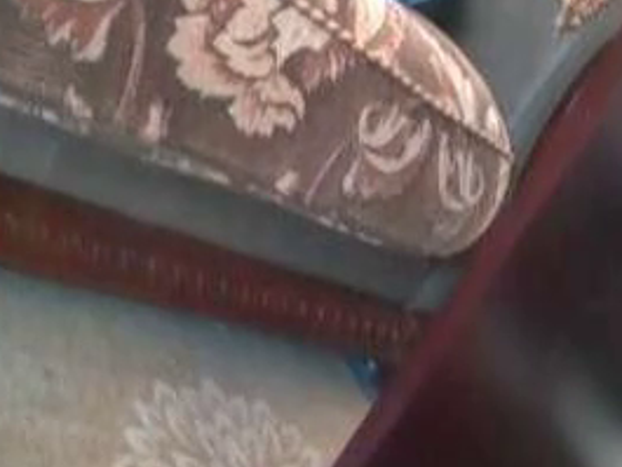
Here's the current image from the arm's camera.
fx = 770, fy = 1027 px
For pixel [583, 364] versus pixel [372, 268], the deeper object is pixel [372, 268].
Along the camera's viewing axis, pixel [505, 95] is 1.23 m out.
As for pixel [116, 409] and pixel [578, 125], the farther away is pixel [116, 409].
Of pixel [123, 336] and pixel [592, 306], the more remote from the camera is pixel [123, 336].
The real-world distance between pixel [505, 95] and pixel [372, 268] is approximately 0.30 m.
